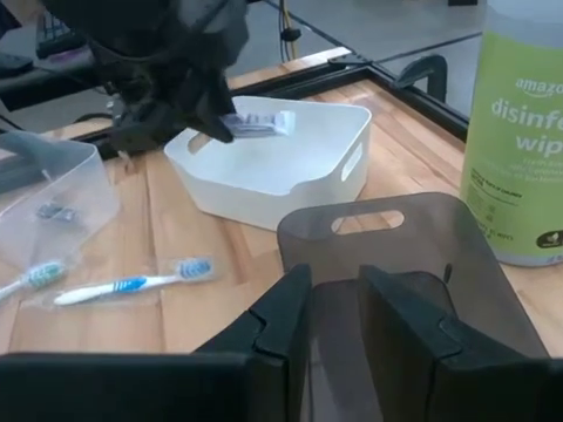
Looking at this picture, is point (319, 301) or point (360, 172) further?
point (360, 172)

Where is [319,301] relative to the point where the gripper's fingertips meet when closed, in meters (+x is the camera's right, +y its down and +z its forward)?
(0.015, 0.058, 0.214)

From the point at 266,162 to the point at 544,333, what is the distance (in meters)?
0.346

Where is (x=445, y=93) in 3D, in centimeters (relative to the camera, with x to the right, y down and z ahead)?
(26.2, -18.8, 59.1)

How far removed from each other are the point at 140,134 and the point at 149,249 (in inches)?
6.16

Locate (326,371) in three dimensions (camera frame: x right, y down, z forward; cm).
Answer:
(3.3, 11.7, 27.5)

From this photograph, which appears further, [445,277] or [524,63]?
[445,277]

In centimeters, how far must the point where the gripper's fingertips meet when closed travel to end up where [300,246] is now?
19.2

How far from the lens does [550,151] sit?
0.236m

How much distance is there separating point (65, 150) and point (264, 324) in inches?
21.56

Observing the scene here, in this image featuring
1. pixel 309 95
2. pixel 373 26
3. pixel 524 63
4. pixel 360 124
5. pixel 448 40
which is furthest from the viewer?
pixel 373 26

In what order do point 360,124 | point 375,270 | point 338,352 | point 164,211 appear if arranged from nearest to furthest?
point 375,270
point 338,352
point 360,124
point 164,211

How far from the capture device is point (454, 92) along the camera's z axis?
7.663ft

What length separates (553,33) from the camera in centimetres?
19.9

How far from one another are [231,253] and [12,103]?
69.4 cm

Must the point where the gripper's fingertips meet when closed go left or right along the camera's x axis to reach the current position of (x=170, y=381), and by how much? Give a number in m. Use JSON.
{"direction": "left", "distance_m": 0.028}

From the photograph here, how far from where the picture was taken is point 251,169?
491mm

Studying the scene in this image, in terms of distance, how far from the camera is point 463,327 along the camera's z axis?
0.066 meters

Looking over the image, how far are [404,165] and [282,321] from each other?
0.410 meters

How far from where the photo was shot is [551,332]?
26.4cm

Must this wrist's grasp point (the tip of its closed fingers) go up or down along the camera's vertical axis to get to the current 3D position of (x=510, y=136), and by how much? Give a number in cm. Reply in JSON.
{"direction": "up", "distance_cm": 7.0}

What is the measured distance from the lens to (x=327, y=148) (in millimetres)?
452

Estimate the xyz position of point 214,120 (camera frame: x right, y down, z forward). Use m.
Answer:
(-0.063, -0.086, 0.365)

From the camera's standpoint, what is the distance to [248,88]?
26.12 inches

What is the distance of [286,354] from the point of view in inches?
2.38

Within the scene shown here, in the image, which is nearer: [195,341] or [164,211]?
[195,341]

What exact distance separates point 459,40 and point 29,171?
3.126 m
